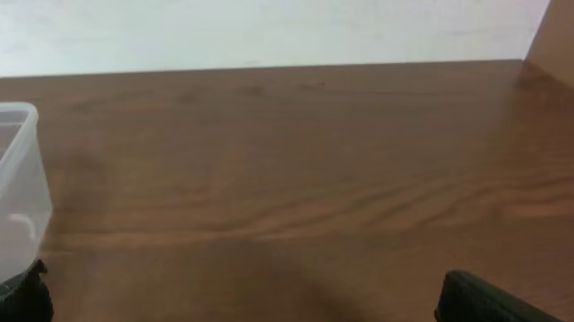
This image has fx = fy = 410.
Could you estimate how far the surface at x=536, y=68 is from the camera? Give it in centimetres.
68 centimetres.

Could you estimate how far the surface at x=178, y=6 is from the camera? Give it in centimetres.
54 centimetres.

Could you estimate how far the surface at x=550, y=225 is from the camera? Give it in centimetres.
38 centimetres.

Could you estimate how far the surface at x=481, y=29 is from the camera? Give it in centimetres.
66 centimetres.

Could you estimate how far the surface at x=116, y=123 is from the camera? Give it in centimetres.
46 centimetres.

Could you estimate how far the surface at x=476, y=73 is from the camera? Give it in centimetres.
65 centimetres.

